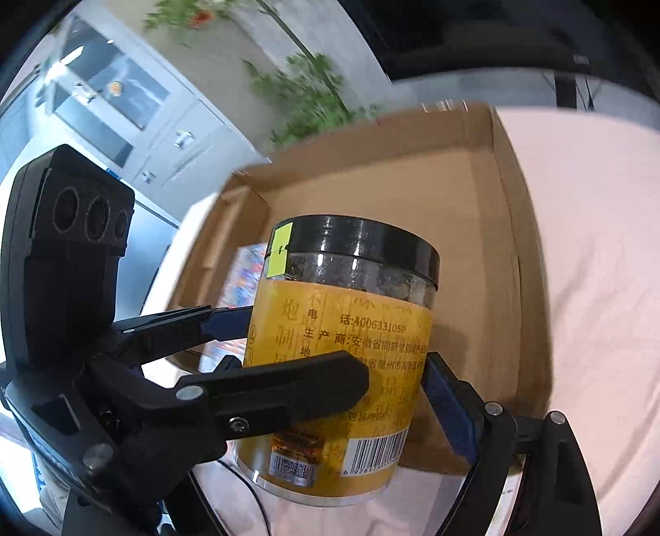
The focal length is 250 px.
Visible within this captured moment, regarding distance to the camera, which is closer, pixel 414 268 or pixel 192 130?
pixel 414 268

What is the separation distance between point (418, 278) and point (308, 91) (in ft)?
3.290

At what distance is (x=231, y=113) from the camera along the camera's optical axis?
0.599 metres

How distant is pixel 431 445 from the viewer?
15.1cm

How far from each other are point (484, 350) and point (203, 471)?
38.6cm

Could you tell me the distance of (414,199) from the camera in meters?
0.266

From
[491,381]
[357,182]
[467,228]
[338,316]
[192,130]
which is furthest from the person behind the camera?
[192,130]

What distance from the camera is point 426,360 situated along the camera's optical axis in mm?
107

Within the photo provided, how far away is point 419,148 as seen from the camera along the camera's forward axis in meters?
0.278

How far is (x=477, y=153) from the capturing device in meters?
0.240

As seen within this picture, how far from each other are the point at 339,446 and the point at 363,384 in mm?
29

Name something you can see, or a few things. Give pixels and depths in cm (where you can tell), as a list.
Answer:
- jar (344, 302): 8.7 cm
- pale pink tablecloth (598, 268)
- box (487, 256): 19.6 cm

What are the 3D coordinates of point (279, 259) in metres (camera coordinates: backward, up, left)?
(-0.100, 0.009, 0.020)

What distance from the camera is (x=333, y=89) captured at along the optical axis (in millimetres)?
758

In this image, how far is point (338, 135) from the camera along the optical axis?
0.302 metres

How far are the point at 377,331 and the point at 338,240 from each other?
3.5 cm

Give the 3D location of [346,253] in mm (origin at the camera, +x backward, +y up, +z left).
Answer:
(-90, 10, -6)

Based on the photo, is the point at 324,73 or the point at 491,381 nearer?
the point at 491,381
